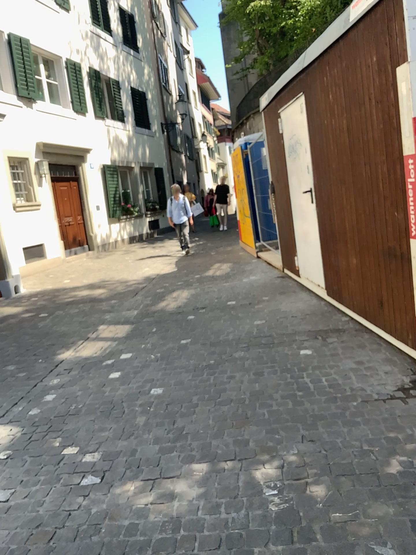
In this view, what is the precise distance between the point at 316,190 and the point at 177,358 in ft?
6.80

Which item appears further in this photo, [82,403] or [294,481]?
[82,403]

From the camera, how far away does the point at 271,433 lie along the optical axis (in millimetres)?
2600

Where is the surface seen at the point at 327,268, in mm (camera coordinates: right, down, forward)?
(1188, -71, 4699)

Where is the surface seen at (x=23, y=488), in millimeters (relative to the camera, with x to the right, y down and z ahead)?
(-976, 1118, 2471)

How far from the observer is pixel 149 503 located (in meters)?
2.18

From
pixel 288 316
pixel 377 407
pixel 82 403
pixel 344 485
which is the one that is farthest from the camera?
pixel 288 316

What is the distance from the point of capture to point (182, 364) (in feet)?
12.8

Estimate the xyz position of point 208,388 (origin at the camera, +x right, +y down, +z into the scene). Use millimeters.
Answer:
(-6, 802, 3348)

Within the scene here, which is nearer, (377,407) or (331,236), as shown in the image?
(377,407)

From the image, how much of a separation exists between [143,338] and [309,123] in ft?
8.84

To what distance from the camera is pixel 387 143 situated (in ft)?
9.83

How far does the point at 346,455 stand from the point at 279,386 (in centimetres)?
93

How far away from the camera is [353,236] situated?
382cm

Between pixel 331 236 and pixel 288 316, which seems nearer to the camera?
pixel 331 236

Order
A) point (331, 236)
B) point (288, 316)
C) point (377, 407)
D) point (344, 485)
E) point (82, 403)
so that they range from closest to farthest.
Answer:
point (344, 485)
point (377, 407)
point (82, 403)
point (331, 236)
point (288, 316)

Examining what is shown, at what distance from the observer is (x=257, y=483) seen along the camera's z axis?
2.19m

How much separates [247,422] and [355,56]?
8.44 feet

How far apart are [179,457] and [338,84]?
9.64ft

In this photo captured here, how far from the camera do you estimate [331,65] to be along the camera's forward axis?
3.73 metres

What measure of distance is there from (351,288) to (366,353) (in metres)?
0.76

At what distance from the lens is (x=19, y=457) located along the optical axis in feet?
9.16

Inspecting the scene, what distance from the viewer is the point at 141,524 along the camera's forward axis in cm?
204
